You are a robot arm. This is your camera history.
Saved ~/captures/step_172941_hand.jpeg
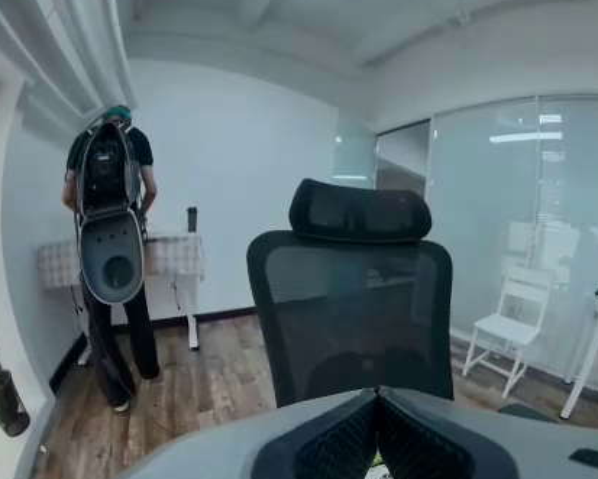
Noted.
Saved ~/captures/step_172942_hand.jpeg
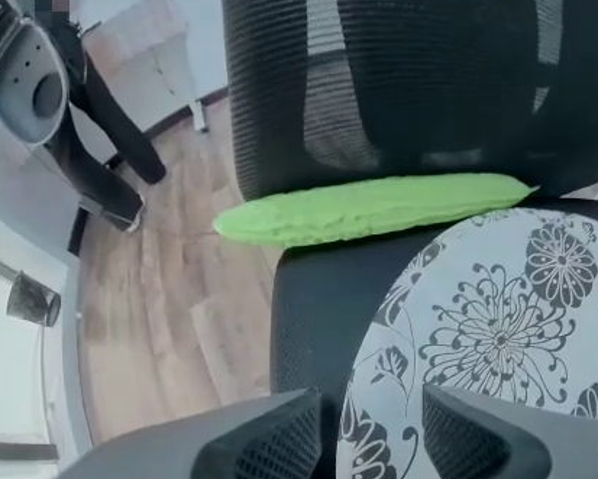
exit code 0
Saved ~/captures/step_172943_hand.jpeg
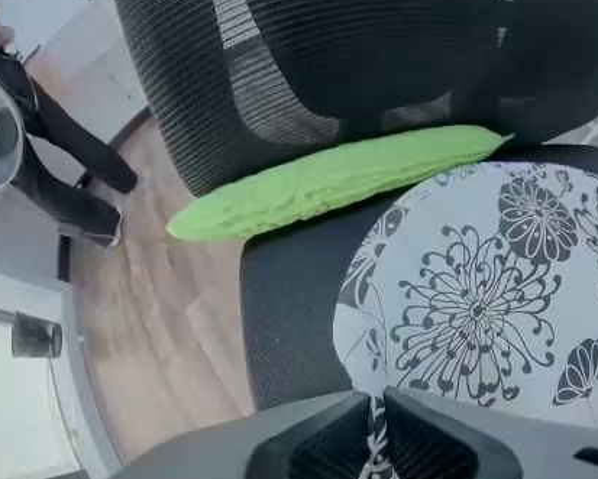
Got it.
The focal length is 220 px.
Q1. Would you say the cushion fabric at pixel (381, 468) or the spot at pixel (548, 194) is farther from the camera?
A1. The spot at pixel (548, 194)

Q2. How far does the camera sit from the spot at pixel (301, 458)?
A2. 2.0 inches

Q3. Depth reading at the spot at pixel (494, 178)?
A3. 5.0 inches

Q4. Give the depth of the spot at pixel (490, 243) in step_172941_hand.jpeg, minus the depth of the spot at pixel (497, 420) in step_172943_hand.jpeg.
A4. 54.6 inches

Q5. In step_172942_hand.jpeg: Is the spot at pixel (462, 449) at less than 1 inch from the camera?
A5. No

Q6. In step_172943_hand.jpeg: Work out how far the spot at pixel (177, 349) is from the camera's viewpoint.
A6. 27.1 inches

